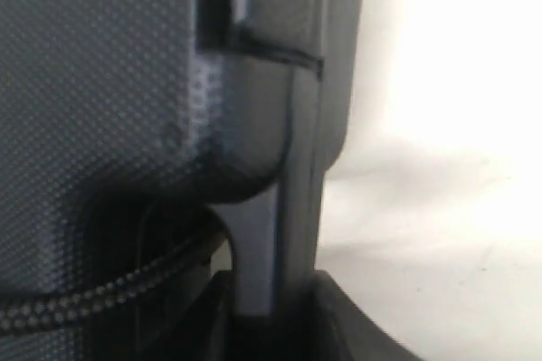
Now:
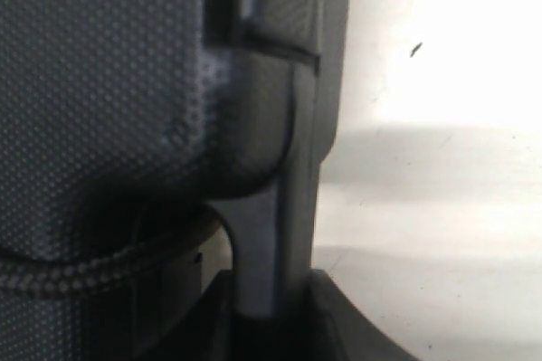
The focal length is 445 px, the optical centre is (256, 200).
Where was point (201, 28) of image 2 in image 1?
moved
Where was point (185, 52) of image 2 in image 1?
moved
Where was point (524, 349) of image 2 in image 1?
out of view
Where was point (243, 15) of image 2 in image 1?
moved
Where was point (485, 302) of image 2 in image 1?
out of view
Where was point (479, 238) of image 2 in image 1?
out of view
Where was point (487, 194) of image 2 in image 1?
out of view
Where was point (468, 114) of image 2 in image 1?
out of view
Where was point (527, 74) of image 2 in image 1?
out of view
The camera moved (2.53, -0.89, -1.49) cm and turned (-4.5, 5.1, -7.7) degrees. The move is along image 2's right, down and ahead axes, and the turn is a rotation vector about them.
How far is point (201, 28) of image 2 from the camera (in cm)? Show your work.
In image 1: it moved, so can't triangulate
Depth ≈ 7.0 cm
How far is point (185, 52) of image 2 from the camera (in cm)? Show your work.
In image 1: it moved, so can't triangulate
Depth ≈ 7.0 cm
